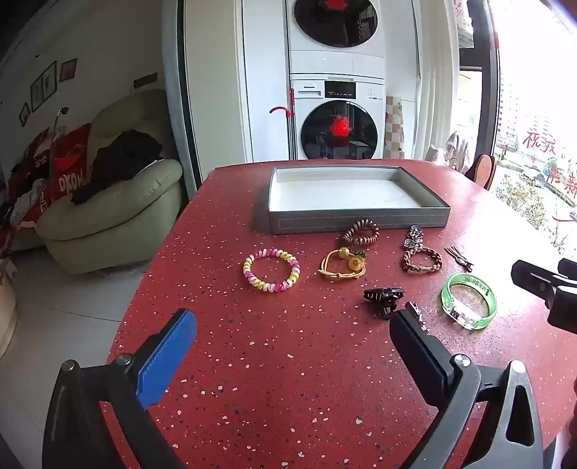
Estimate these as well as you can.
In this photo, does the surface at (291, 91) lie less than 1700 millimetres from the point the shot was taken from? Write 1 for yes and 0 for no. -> 1
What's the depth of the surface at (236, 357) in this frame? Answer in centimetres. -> About 17.2 centimetres
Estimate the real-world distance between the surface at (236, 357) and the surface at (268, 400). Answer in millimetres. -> About 48 millimetres
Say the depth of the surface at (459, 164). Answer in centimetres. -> About 84.1 centimetres
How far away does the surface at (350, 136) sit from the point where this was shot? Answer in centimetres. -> About 131.3 centimetres
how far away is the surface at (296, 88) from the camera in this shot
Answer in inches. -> About 45.0 inches
